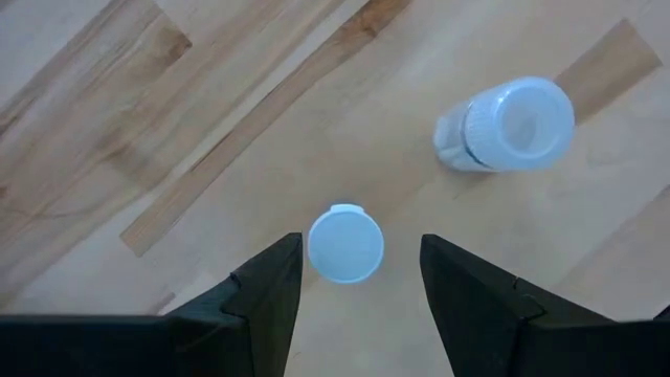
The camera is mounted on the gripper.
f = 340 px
Figure out the distance from the fingertips to the white-capped bottle at 506,131. (Unit: m) Digits only.
0.063

